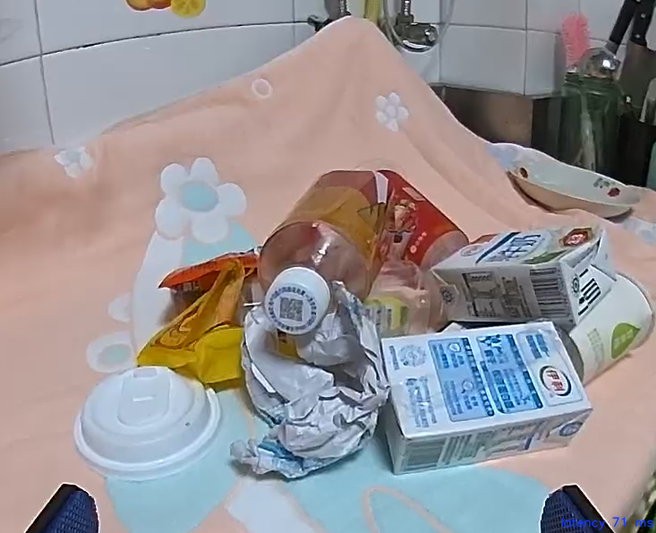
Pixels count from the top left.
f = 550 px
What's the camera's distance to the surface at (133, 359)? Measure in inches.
15 inches.

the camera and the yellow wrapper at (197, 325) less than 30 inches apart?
Yes.

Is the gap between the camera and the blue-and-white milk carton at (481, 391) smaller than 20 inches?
Yes.

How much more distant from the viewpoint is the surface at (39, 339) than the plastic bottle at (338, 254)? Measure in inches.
4 inches.

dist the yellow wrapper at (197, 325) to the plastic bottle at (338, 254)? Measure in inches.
5 inches.

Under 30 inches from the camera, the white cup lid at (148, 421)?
Yes.

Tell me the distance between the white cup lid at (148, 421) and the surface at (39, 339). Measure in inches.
7 inches.

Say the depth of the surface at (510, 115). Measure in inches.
33 inches.

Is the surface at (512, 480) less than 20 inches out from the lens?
Yes.

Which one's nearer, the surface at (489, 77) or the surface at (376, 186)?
The surface at (376, 186).

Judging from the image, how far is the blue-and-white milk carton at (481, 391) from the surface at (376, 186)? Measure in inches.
7 inches.

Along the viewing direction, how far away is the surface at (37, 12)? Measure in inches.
17 inches.

